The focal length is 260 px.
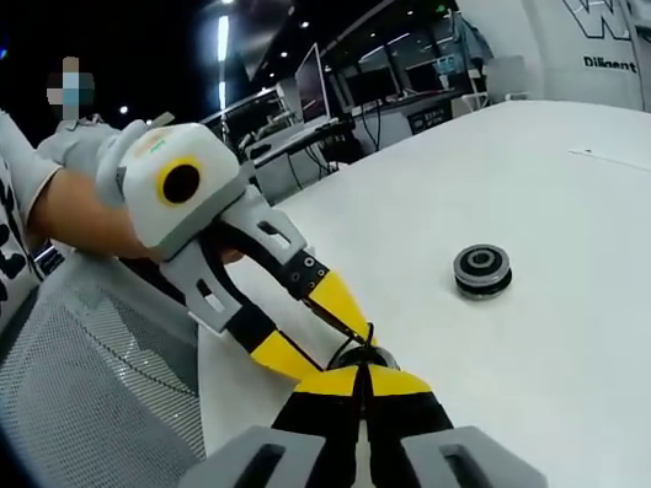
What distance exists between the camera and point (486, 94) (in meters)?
1.74

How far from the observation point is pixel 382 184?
41.3cm

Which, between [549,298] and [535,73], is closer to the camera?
[549,298]

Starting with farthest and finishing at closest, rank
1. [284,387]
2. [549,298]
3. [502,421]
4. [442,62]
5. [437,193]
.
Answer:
[442,62], [437,193], [284,387], [549,298], [502,421]

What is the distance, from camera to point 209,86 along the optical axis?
384.3 centimetres

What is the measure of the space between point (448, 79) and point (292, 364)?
9.173 ft

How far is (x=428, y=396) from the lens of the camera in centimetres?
7.1

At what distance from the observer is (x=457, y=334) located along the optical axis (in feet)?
0.45

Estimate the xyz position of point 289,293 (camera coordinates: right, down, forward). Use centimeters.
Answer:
(-2.1, 2.8, 14.6)

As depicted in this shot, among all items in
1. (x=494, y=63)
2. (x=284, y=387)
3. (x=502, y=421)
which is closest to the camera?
(x=502, y=421)

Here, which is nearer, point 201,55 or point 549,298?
point 549,298

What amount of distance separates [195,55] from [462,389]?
14.621 feet

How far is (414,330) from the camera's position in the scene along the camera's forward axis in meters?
0.16

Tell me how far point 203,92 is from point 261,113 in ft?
4.20

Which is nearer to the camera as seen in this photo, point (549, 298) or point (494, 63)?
point (549, 298)

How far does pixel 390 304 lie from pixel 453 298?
4.7 centimetres

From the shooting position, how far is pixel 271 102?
14.529 ft

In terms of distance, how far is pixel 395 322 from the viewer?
17.0cm

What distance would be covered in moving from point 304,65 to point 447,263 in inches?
32.87

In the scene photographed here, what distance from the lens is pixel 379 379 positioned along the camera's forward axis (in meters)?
0.09

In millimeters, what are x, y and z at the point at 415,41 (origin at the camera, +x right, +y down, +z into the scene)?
(1222, -3020, 2815)

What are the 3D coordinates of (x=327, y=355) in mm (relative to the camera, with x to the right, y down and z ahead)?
(0, 78, 171)

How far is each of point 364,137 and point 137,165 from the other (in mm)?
2423
